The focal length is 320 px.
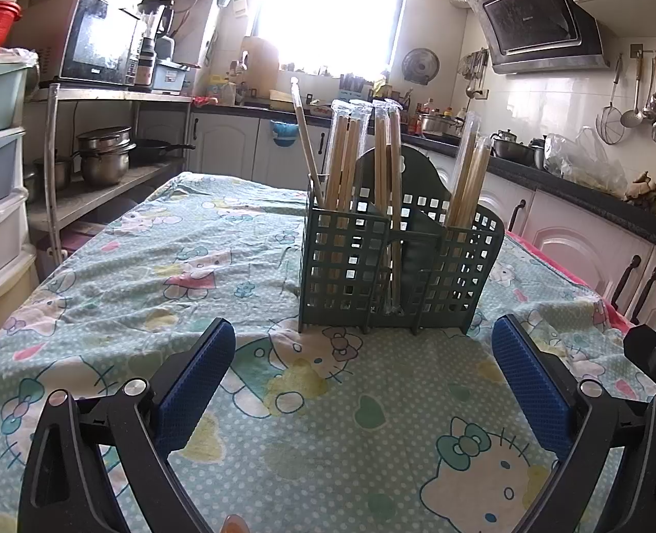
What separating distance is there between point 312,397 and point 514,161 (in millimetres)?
1075

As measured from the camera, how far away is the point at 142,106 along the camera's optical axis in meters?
1.489

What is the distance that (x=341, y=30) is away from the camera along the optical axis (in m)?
1.945

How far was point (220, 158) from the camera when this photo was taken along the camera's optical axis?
5.628 feet

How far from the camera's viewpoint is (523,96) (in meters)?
1.329

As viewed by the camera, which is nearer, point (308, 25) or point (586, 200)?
point (586, 200)

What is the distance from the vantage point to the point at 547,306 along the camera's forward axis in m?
0.334

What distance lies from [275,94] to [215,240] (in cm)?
187.9

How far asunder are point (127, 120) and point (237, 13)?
3.777 ft

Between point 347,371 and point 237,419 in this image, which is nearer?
point 237,419

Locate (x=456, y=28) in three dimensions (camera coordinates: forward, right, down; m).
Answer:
(1.866, 0.999, -1.910)

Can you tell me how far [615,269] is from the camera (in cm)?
43.5

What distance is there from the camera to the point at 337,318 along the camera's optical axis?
28.0 cm

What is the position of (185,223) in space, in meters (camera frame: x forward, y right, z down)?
(0.432, -0.212, -0.058)

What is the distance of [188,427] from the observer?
0.074m

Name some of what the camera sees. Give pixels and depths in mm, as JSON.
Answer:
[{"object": "tablecloth", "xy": [154, 270], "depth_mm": 308}, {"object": "table", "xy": [118, 321], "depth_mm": 220}, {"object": "utensil caddy", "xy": [396, 264], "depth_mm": 262}]

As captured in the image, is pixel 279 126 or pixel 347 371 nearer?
pixel 347 371

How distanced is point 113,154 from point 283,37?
5.714 feet
